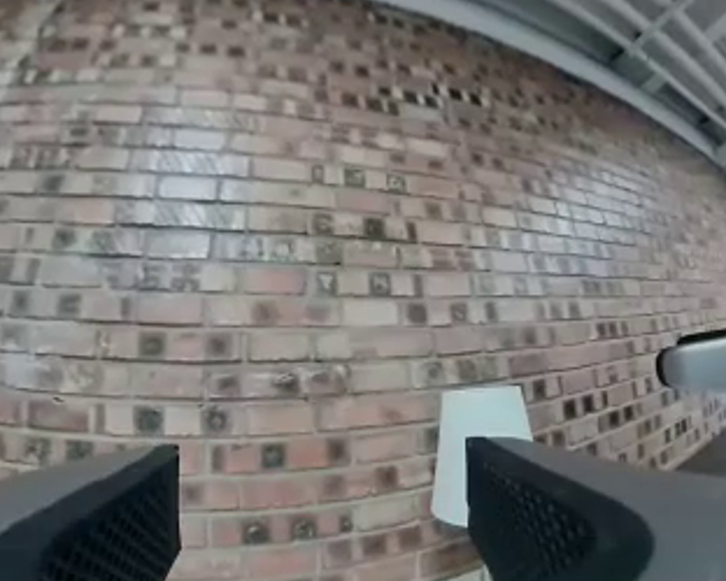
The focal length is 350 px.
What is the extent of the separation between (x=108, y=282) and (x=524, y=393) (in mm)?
866

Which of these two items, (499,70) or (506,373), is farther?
(499,70)

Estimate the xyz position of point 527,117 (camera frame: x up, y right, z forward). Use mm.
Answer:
(583, 569, 1073)

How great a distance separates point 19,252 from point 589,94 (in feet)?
6.84

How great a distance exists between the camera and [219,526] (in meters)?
0.48

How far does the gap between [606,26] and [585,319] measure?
1.44 metres

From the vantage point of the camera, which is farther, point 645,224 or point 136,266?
point 645,224

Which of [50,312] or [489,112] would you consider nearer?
[50,312]

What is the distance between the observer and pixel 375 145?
796mm

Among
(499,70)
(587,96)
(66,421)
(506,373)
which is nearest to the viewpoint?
(66,421)

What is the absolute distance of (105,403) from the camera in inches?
18.39

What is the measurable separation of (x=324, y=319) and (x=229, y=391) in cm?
21.0

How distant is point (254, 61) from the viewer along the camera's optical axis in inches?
29.67

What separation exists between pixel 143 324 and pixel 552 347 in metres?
0.88

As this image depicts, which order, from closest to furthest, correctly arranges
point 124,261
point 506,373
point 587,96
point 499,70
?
point 124,261 < point 506,373 < point 499,70 < point 587,96

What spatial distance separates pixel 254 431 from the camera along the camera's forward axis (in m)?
0.54

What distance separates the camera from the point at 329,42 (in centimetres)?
86.0

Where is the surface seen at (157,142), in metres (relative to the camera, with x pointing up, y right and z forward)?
(0.301, -0.417, 0.609)

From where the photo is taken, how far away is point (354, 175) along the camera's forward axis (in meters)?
0.75

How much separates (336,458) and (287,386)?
0.15m

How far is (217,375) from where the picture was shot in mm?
544

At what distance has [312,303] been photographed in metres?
0.64

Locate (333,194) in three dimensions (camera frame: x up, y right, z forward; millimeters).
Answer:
(203, -60, 717)
